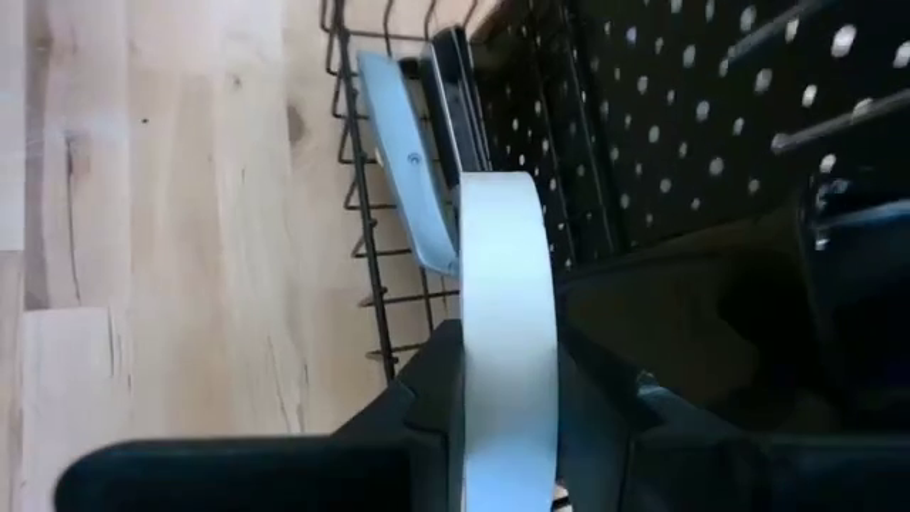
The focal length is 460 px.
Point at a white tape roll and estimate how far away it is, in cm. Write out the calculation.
Pixel: (506, 278)
Edges: (465, 342), (554, 340)
Apparent span = √((554 − 465)² + (342 − 340)²) = 89 px
Real span ≈ 1.8 cm
Distance from the camera = focal length × real span / apparent span = 460 × 1.8 / 89 = 9.3 cm
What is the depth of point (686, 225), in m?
0.217
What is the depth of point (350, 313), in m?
0.296
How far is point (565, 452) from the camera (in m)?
0.081
